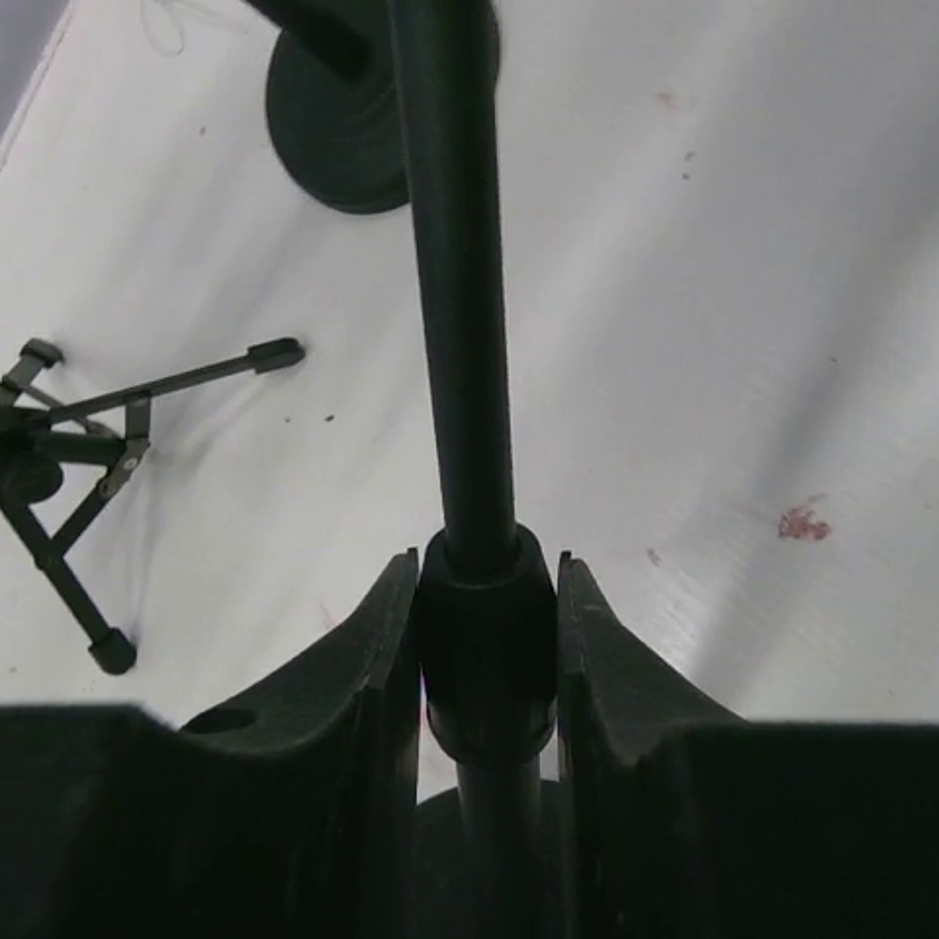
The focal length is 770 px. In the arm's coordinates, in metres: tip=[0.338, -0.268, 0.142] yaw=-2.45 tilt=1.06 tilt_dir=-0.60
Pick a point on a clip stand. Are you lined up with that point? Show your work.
Clip stand: pixel (6, 454)
Going straight down, the gripper lands at: (671, 573)
Gap right in the picture ≈ -0.239 m
Gap up in the picture ≈ 0.046 m
Picture right, in the arm's axes = (cos(yaw), sin(yaw)) = (cos(-2.45), sin(-2.45)) = (-0.770, -0.638)
Picture up, in the arm's axes = (-sin(yaw), cos(yaw)) = (0.638, -0.770)
Move = gap right · picture right + gap up · picture up = -0.239 · (-0.770, -0.638) + 0.046 · (0.638, -0.770) = (0.213, 0.117) m
Goal = tip + move = (0.338, -0.268) + (0.213, 0.117) = (0.551, -0.151) m
Length of the move = √(0.213² + 0.117²) = 0.243 m
Lined up (within 0.02 m)? 0.243 ≥ 0.02, so no
